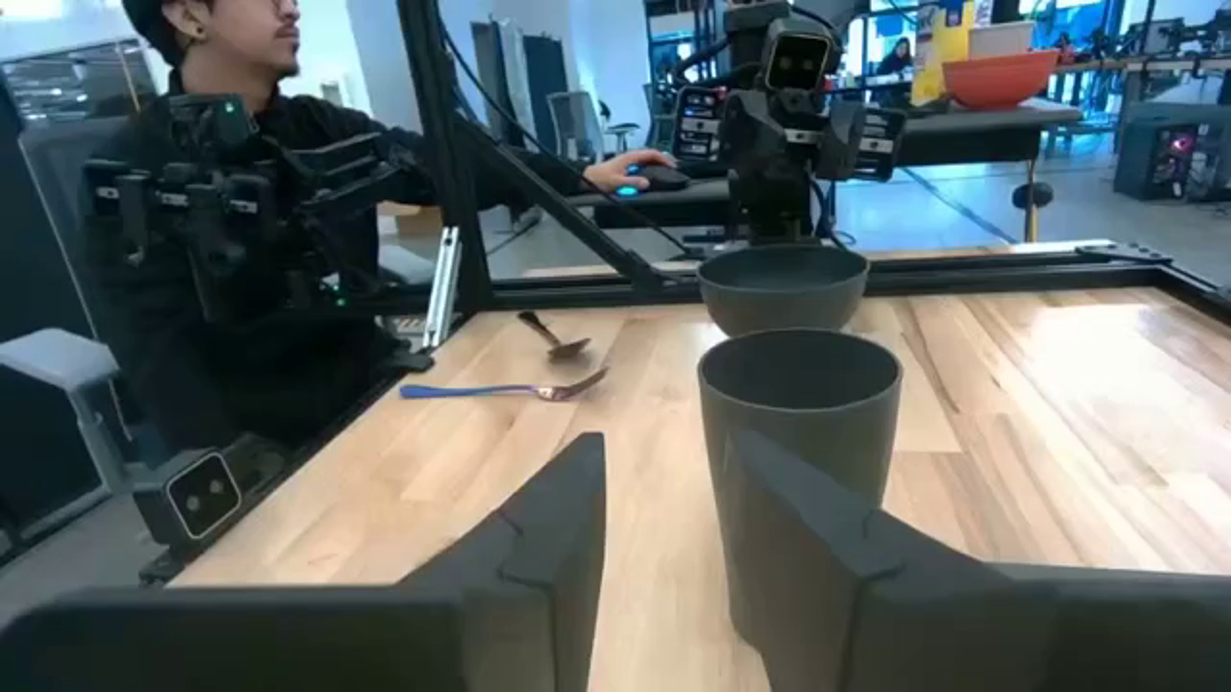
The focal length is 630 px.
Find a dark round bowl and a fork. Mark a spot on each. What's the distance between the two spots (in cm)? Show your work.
Dark round bowl: pixel (797, 296), depth ≈ 49.1 cm
Fork: pixel (566, 393), depth ≈ 53.7 cm
Gap in the image plane ≈ 20.1 cm
Depth gap = 53.7 − 49.1 = 4.6 cm
Straight-line distance = √(gap in the image plane² + depth gap²) = √(20.1² + 4.6²) = 20.6 cm
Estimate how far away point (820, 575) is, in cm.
6.8
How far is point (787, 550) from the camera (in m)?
0.076
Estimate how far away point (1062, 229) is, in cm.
353.4
